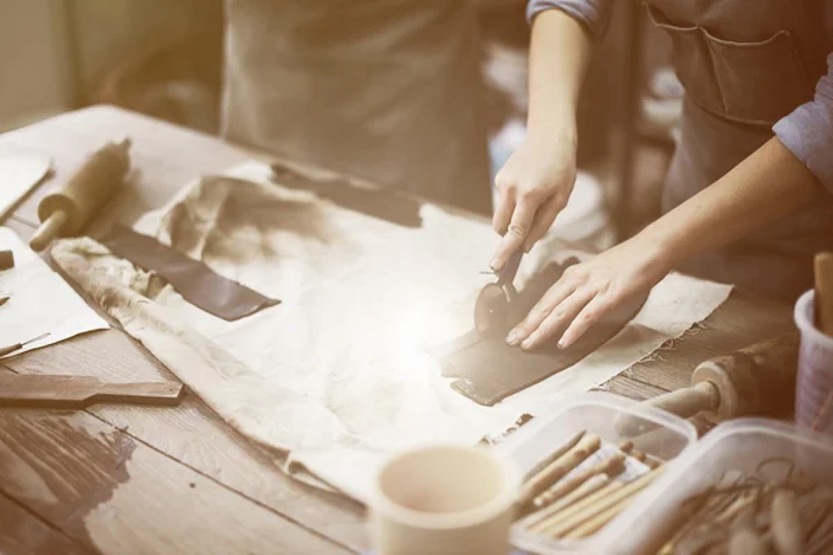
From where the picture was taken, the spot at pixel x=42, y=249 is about 1.75 m away.
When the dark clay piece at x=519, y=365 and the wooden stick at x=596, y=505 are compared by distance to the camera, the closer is the wooden stick.
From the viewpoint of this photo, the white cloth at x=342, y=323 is 1.58 m away.
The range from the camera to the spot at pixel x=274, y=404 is 1.40 m.
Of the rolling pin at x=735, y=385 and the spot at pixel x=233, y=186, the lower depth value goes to the rolling pin at x=735, y=385.
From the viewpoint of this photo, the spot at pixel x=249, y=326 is 1.58 m away.
